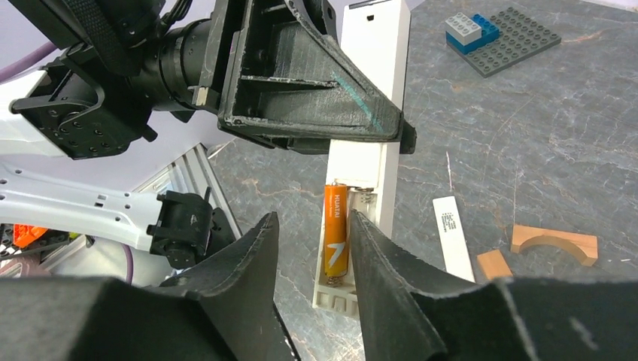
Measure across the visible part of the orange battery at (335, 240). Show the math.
Real size ≈ 4.3 cm
Edges: (335, 184), (335, 279)
Apparent size = 279 − 184 = 95 px
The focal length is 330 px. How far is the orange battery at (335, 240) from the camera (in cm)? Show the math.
Depth = focal length × real size ÷ apparent size = 330 × 4.3 ÷ 95 = 14.9 cm
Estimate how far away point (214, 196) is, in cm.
62.1
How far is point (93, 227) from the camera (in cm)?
38.0
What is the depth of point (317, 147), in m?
0.188
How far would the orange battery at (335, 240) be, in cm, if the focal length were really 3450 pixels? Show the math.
Depth = focal length × real size ÷ apparent size = 3450 × 4.3 ÷ 95 = 156.2 cm
